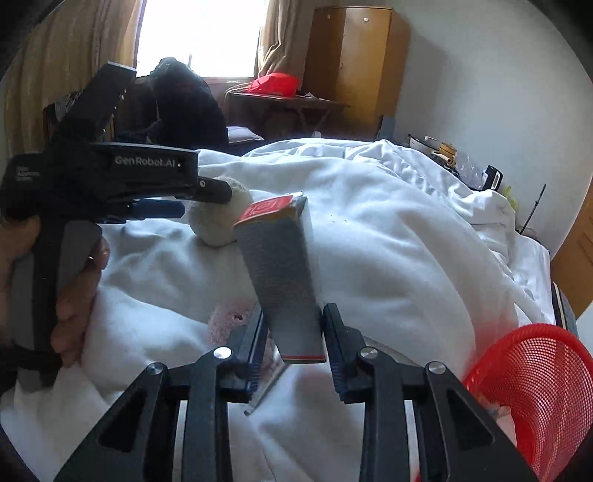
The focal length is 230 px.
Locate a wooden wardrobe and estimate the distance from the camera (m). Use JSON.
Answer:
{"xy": [351, 63], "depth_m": 1.528}

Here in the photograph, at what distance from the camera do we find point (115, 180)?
0.083 m

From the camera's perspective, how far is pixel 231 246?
0.635 feet

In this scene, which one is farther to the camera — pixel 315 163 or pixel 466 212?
pixel 466 212

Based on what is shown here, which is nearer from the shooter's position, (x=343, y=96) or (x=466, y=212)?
(x=466, y=212)

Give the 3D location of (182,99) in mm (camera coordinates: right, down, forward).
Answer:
(-574, -762, 868)

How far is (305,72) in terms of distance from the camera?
186.7 centimetres

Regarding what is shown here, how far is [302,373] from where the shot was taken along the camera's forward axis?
13.5 cm

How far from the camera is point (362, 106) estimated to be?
1.690 meters

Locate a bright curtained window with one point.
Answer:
(195, 38)

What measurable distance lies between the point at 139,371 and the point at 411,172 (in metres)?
0.636

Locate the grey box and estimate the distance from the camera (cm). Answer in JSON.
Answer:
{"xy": [282, 273], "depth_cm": 8.9}

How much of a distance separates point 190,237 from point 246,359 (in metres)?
0.156

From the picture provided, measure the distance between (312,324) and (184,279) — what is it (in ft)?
0.388

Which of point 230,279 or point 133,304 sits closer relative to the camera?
point 133,304

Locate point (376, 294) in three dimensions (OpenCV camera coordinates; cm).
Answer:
(5.9, 3.2, 15.6)

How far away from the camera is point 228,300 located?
0.536 ft

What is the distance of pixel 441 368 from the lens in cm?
6.1

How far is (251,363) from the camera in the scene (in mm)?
73

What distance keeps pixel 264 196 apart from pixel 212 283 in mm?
107
